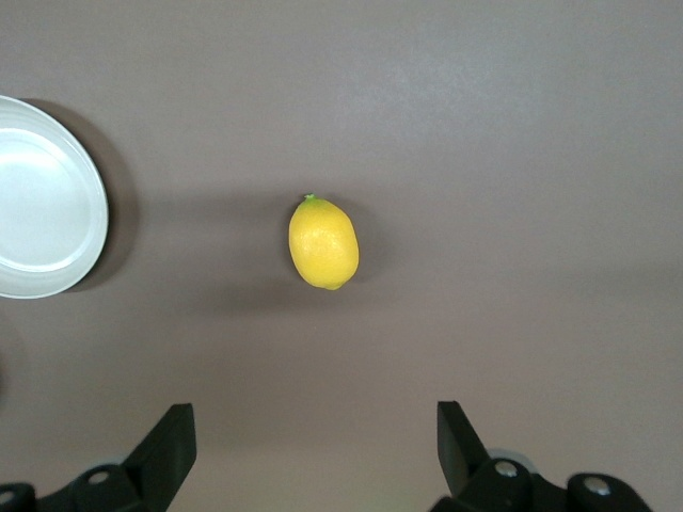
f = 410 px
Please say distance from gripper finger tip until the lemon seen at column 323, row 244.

8.4 in

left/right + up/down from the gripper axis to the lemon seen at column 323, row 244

left by 0.2 in, up by 1.9 in

